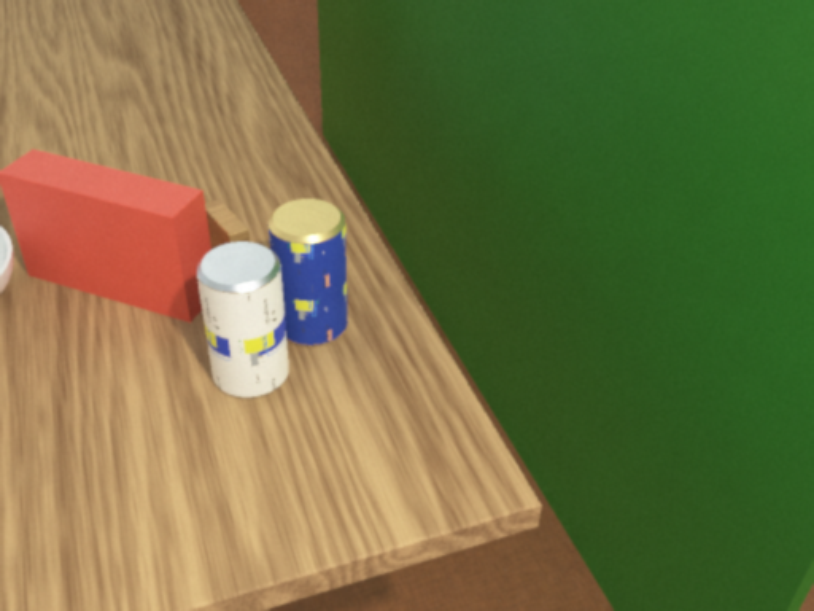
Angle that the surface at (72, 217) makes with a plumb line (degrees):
0
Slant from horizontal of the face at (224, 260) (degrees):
0
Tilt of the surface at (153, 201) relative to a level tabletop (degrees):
0
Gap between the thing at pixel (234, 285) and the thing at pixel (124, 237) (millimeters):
62
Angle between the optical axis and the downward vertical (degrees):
51
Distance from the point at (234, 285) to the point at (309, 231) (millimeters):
91
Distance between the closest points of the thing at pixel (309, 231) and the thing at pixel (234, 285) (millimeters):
17
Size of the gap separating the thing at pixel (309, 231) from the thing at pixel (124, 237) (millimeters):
74
